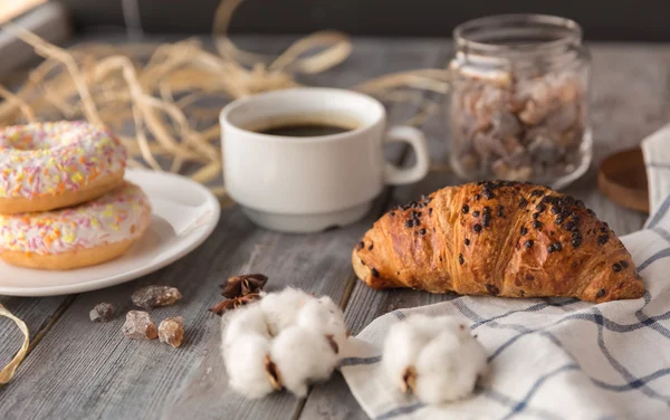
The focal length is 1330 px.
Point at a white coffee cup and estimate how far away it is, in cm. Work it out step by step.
Pixel: (312, 161)
Opposite edges: (225, 159), (428, 154)
Span in the image = sqrt((428 - 225)**2 + (159 - 154)**2) = 203 px
Real span ~ 11.0 cm
Distance from the camera = focal length * real span / span in the image = 1330 * 11.0 / 203 = 72.1 cm
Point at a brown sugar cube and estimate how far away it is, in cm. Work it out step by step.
Pixel: (155, 296)
Opposite edges: (132, 298), (180, 294)
Span in the image = sqrt((180 - 132)**2 + (298 - 294)**2) = 48 px
Real span ~ 2.3 cm
Distance from the camera = focal length * real span / span in the image = 1330 * 2.3 / 48 = 63.7 cm
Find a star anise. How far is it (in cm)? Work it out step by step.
Pixel: (233, 303)
Opposite edges: (211, 311), (259, 295)
Span in the image = sqrt((259 - 211)**2 + (311 - 295)**2) = 51 px
Real span ~ 2.4 cm
Distance from the camera = focal length * real span / span in the image = 1330 * 2.4 / 51 = 62.6 cm
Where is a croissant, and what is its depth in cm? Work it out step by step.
Pixel: (497, 246)
Opposite edges: (363, 239), (629, 255)
Span in the image = sqrt((629 - 363)**2 + (255 - 239)**2) = 266 px
Real span ~ 12.5 cm
Distance from the camera = focal length * real span / span in the image = 1330 * 12.5 / 266 = 62.5 cm
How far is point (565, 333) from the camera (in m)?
0.58
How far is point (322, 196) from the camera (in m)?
0.71
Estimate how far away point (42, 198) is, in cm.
64.1
